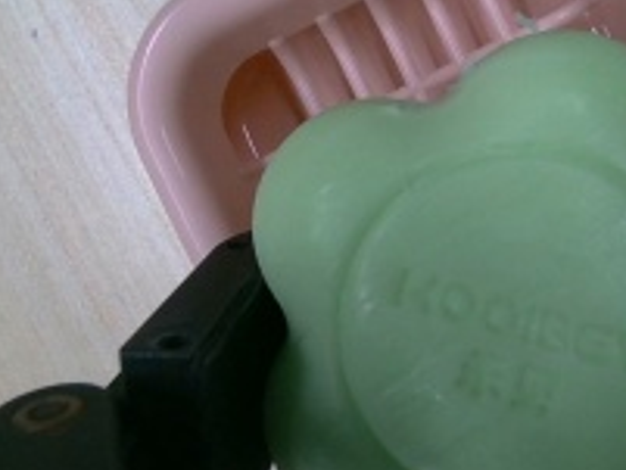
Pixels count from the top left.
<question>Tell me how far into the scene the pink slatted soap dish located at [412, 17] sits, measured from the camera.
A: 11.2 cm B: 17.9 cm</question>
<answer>A</answer>
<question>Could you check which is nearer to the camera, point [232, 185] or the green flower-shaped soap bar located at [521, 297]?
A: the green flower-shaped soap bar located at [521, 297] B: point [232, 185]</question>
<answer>A</answer>
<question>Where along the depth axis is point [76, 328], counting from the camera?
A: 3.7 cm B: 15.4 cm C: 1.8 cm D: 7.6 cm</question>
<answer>B</answer>
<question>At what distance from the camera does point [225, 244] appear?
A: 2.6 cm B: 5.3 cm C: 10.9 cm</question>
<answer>C</answer>
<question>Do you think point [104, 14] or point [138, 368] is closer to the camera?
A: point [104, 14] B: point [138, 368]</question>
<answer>B</answer>
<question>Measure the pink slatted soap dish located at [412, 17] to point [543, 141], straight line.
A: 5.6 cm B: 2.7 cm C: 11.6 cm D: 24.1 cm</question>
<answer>A</answer>
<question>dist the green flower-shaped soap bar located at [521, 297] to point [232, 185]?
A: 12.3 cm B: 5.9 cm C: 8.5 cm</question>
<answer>B</answer>
